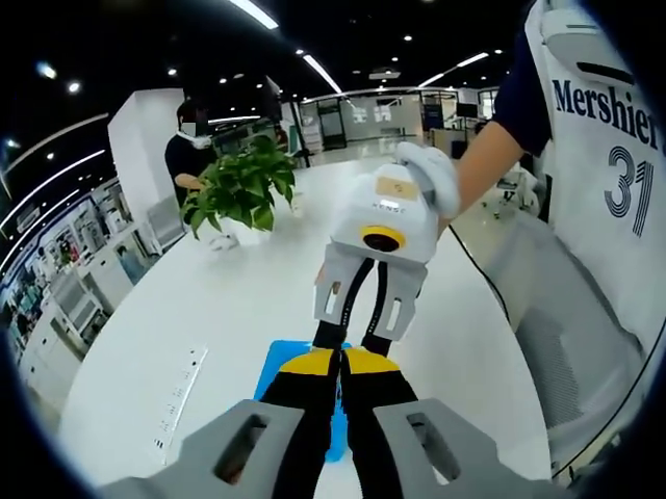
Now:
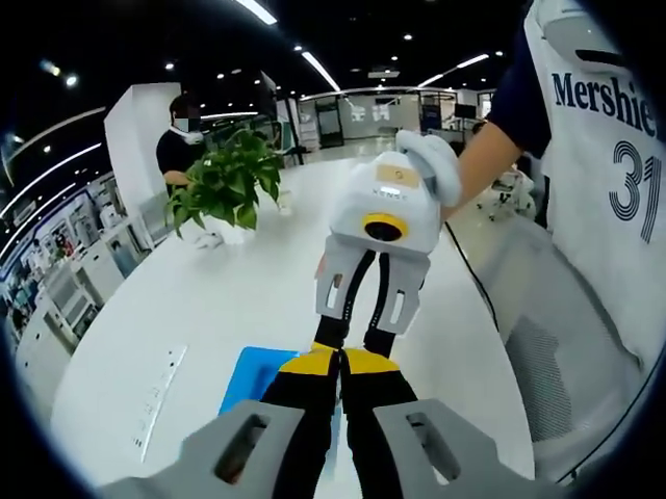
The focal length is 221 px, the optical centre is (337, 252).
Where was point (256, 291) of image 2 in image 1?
[276, 290]
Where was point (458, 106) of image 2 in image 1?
[459, 105]
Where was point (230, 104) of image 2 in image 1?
[233, 108]
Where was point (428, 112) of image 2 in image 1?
[429, 112]
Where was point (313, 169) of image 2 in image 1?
[320, 172]
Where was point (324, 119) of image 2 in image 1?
[326, 121]
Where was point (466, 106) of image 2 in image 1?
[467, 105]
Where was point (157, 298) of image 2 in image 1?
[173, 300]
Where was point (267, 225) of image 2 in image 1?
[282, 226]
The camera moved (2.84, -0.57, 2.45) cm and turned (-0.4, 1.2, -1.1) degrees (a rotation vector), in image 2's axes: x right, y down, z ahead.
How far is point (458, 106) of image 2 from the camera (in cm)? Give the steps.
Match in image 1: (459, 105)
Lens distortion: too large to triangulate
Estimated depth ≈ 380.8 cm
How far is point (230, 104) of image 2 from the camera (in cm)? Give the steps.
Match in image 1: (233, 108)
Lens distortion: too large to triangulate
Estimated depth ≈ 418.5 cm
